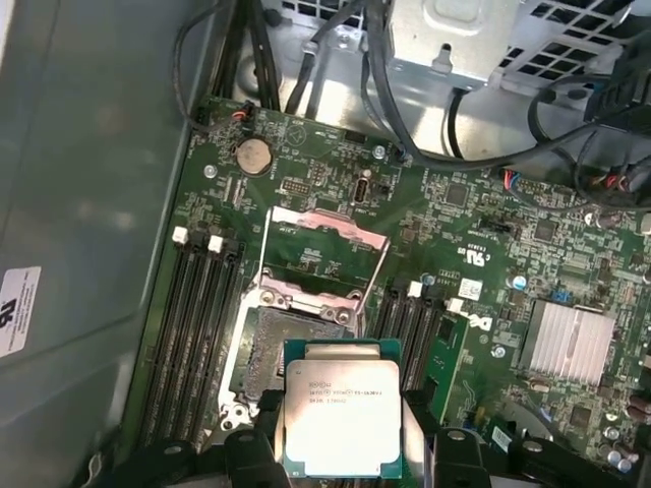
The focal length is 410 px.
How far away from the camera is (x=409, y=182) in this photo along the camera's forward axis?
242 mm

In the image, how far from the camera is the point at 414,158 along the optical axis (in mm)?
221

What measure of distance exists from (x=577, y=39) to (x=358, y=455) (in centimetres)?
22.3

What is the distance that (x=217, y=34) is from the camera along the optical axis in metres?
0.240

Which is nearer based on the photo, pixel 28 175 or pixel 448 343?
pixel 28 175

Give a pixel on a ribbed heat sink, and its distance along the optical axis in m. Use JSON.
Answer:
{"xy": [567, 343], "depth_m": 0.233}

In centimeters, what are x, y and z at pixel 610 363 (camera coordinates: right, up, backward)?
(17.8, -7.1, -24.6)

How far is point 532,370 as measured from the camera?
24.4 cm

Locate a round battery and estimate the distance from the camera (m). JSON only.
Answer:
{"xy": [252, 156], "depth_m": 0.234}

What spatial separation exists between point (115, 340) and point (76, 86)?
0.131 metres

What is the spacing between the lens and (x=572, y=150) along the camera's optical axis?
245 millimetres

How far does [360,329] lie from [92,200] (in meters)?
0.153

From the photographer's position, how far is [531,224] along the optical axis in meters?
0.244

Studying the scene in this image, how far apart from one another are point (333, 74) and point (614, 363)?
25.1 cm

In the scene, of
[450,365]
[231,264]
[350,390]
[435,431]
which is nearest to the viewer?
[435,431]

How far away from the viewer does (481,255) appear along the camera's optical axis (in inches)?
9.58

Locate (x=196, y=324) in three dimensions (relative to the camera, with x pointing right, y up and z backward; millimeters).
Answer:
(-75, -45, -238)

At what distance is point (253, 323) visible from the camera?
0.789 feet

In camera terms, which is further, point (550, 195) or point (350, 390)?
point (550, 195)
